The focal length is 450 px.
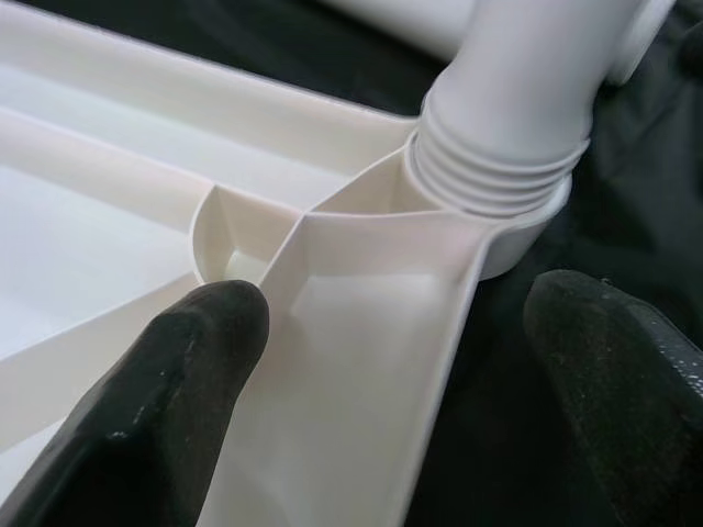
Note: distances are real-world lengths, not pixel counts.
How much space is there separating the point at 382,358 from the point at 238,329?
0.060m

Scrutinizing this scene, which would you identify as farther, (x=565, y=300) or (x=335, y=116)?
(x=335, y=116)

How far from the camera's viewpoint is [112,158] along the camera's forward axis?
15.9 centimetres

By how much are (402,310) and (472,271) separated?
25mm

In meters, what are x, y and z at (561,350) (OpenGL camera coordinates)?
(0.040, -0.017, -0.087)

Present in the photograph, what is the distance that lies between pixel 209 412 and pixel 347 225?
7.9 centimetres

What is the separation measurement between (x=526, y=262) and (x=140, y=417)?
14.4cm

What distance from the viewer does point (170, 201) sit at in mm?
152

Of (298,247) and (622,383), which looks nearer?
(622,383)

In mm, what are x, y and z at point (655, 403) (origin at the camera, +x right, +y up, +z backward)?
(42, -20, -62)

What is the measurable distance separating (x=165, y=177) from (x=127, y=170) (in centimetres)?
1.7

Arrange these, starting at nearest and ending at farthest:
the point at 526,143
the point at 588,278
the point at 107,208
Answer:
the point at 588,278
the point at 526,143
the point at 107,208

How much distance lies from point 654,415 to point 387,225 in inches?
3.44

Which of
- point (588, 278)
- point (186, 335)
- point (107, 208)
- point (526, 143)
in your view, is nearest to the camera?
point (186, 335)

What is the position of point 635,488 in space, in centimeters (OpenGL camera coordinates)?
(4.1, -3.3, -6.6)

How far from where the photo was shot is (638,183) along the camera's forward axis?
0.188 metres

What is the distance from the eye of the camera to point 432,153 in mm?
132

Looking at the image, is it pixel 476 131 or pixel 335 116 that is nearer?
pixel 476 131

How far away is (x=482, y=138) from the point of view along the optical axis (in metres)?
0.121

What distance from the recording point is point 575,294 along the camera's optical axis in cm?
8.5

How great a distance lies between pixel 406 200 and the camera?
5.71 inches

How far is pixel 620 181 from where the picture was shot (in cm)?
18.9

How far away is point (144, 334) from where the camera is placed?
7.0cm
